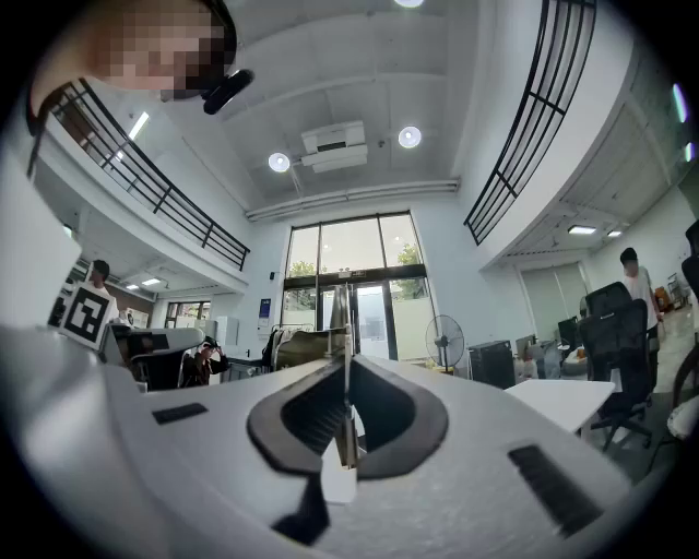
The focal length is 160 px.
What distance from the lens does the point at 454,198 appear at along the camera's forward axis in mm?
4184

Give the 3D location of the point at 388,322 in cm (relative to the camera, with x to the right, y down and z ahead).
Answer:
(82.0, 108.1, 351.1)

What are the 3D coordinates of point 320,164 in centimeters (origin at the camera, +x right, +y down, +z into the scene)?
(-80.2, -287.2, 380.8)

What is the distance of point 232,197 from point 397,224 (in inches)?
195.49

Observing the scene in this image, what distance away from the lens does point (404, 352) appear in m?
3.214

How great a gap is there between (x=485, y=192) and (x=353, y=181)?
3.701m

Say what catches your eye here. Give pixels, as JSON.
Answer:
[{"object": "glass doors", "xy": [355, 294]}]

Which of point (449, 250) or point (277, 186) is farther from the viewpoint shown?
point (277, 186)

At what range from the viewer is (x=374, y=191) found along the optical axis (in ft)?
14.063

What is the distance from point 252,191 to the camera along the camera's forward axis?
4.744 m

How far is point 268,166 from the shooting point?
4.282 meters

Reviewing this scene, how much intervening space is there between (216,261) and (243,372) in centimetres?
257.5

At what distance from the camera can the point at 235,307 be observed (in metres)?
3.997

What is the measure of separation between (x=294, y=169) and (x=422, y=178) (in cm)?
382.6

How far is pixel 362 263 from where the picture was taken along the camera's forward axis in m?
4.210

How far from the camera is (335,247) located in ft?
15.029

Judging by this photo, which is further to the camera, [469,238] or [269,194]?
[269,194]
